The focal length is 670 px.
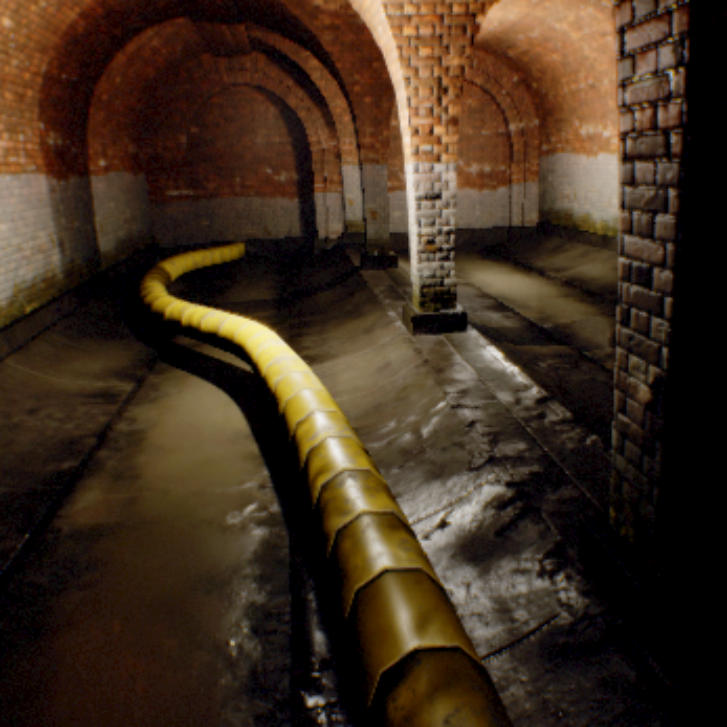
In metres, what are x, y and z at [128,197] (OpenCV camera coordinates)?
(-4.79, -3.41, 14.05)

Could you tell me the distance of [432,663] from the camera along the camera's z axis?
2.19 m

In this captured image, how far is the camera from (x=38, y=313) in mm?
8521

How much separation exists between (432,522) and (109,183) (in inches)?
430

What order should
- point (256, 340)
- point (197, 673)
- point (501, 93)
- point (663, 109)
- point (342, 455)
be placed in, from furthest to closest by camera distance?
point (501, 93)
point (256, 340)
point (342, 455)
point (197, 673)
point (663, 109)

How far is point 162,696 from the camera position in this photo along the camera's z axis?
3.14 m

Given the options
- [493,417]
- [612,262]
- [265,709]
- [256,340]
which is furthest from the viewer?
[612,262]

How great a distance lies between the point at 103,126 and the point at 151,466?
8.77 metres

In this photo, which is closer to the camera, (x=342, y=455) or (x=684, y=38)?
(x=684, y=38)

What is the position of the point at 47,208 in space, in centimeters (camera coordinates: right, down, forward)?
(-428, -211, 935)

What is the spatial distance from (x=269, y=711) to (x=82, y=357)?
243 inches

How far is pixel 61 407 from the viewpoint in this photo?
6.65 metres

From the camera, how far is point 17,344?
7827mm

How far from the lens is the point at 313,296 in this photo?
1163 centimetres

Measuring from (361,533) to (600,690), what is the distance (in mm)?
1145

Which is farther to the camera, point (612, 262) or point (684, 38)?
point (612, 262)

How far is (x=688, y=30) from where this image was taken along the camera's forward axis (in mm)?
2001

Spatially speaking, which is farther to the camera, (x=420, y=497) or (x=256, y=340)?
(x=256, y=340)

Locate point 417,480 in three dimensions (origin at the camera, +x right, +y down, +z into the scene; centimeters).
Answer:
(38, 78, 447)

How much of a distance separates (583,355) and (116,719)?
5.97 metres

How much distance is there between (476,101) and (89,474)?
46.4 feet

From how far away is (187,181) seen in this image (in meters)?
16.4

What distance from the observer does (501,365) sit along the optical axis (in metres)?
6.10
